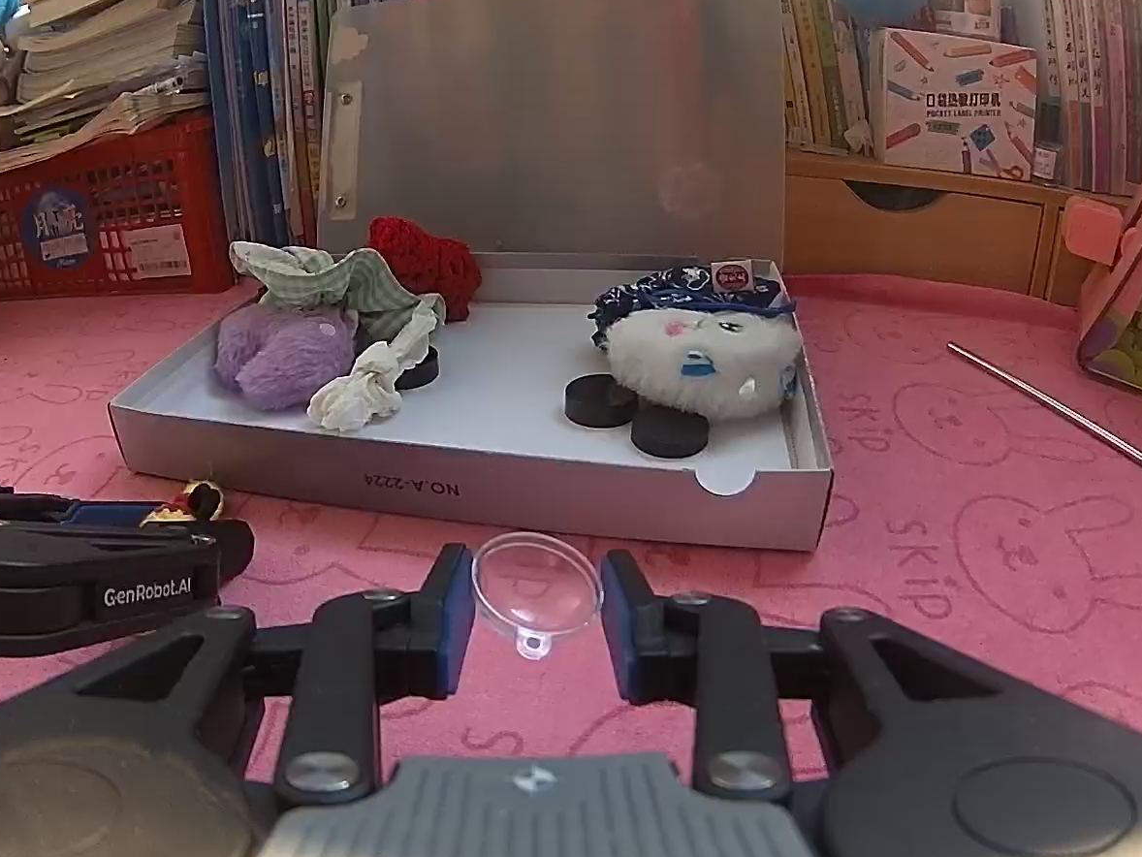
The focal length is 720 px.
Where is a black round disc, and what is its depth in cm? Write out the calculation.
Pixel: (594, 400)
Edges: (565, 401), (638, 401)
Size in pixels = 638 - 565 = 73 px
True size ≈ 3.2 cm
Depth = focal length · true size / size in pixels = 720 · 3.2 / 73 = 31.6 cm
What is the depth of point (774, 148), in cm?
41.4
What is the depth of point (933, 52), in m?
0.39
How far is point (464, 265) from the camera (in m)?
0.43
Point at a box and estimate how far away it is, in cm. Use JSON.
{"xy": [950, 99], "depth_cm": 40.3}
